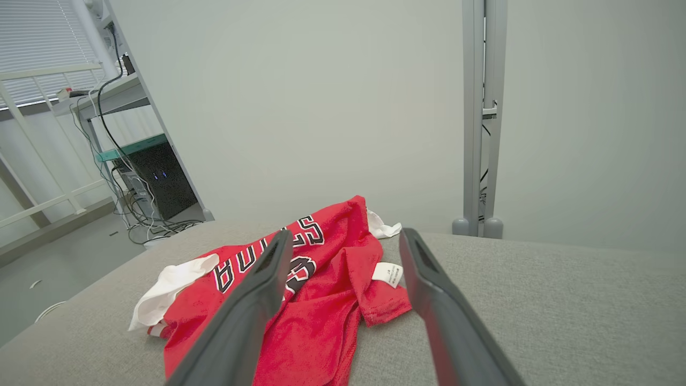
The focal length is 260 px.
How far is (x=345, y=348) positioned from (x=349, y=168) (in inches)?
20.36

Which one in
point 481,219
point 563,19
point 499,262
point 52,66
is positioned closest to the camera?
point 499,262

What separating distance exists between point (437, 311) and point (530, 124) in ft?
1.850

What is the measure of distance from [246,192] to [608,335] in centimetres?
90.0

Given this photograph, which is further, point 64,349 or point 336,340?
point 64,349

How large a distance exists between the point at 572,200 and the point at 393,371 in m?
0.542

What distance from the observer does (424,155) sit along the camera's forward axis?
1.941ft

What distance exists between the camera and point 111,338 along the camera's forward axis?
12.24 inches

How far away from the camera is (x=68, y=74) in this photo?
1799mm

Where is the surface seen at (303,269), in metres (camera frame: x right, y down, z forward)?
(-0.046, 0.064, 0.303)

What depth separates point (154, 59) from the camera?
2.535 feet

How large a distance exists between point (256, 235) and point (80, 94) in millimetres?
1405

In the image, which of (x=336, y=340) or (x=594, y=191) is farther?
(x=594, y=191)

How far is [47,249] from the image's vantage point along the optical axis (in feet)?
5.161

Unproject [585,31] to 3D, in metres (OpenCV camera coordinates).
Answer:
(0.382, -0.288, 0.389)

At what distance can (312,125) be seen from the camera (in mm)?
671

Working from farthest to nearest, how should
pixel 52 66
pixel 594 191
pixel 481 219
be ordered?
pixel 52 66, pixel 481 219, pixel 594 191

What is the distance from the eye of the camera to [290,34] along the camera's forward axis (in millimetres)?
581

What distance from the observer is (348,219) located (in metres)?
0.378

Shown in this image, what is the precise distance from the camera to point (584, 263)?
28.2cm

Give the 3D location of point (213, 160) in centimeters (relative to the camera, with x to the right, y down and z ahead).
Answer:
(-43.9, -18.2, 88.9)

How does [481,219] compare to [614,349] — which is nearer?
[614,349]

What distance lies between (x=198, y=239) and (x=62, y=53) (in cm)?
243.0
